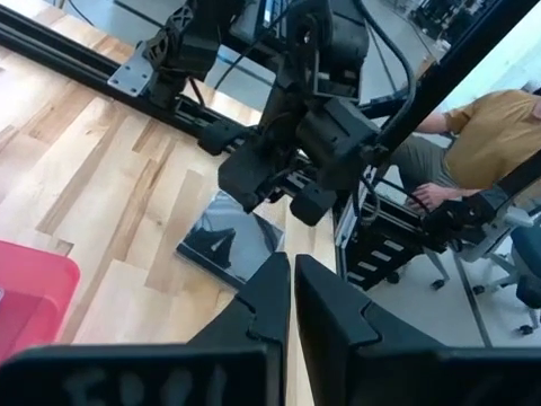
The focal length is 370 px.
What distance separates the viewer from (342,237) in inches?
25.05

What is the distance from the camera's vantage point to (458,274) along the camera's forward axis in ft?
7.937

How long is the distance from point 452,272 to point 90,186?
245.1cm

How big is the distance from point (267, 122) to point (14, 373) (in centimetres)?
38.0

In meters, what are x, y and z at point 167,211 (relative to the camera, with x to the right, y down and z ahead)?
(-0.141, 0.012, 0.494)

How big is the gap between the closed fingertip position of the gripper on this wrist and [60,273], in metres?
0.300

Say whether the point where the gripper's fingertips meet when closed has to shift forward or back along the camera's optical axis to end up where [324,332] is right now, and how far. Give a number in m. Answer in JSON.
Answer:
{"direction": "back", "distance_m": 0.035}

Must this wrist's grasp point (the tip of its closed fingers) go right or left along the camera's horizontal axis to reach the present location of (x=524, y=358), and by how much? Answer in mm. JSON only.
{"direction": "right", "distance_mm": 17}

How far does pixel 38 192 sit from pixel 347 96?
0.363 metres

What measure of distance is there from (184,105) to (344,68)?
0.357m

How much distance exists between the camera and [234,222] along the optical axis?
53.7 centimetres

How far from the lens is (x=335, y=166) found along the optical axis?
34.9 cm

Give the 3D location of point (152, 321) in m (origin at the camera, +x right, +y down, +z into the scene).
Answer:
(-0.127, 0.128, 0.388)

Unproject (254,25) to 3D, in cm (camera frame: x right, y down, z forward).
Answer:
(-4.0, -42.5, 87.4)

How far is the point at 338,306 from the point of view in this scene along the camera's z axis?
0.072 meters

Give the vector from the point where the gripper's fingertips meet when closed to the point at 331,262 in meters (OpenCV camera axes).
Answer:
(0.092, 0.076, 0.485)

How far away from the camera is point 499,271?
106.34 inches

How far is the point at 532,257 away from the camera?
2209mm

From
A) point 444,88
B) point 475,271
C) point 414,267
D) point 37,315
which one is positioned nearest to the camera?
point 37,315

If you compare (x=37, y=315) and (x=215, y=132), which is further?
(x=215, y=132)

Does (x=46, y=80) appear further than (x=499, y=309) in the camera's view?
No

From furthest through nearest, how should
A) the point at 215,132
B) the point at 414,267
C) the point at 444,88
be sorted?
the point at 414,267, the point at 444,88, the point at 215,132

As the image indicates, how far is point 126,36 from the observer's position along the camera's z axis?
2257mm

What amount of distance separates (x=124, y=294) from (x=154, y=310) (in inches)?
1.46

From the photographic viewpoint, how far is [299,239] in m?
0.589

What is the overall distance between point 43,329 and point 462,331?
223.1cm

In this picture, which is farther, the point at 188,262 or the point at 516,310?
the point at 516,310
